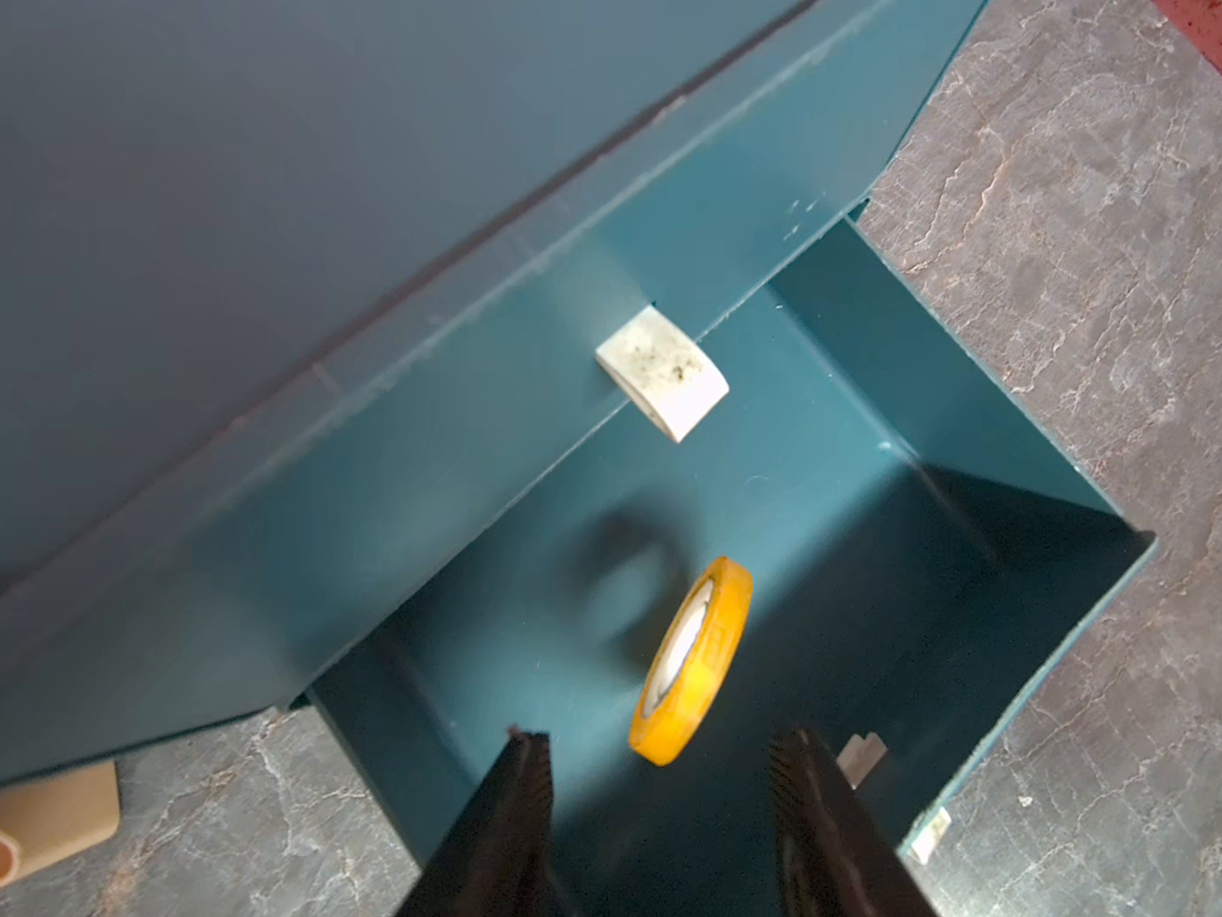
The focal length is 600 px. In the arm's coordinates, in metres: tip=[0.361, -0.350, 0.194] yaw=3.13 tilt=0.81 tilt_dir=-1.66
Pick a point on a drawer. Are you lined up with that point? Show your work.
Drawer: at (932, 549)
Where the gripper would land, going straight down: (645, 718)
Gap right in the image ≈ 0.105 m
Gap up in the image ≈ 0.045 m
Image right, in the arm's axes = (cos(yaw), sin(yaw)) = (cos(3.13), sin(3.13)) = (-1.000, 0.012)
Image up, in the arm's axes = (-sin(yaw), cos(yaw)) = (-0.012, -1.000)
Move = gap right × image right + gap up × image up = 0.105 × (-1.000, 0.012) + 0.045 × (-0.012, -1.000) = (-0.106, -0.044) m
Goal = tip + move = (0.361, -0.350) + (-0.106, -0.044) = (0.255, -0.394) m
Distance to move = √((-0.106)² + (-0.044)²) = 0.115 m
Lined up (within 0.02 m)? 0.115 ≥ 0.02, so no
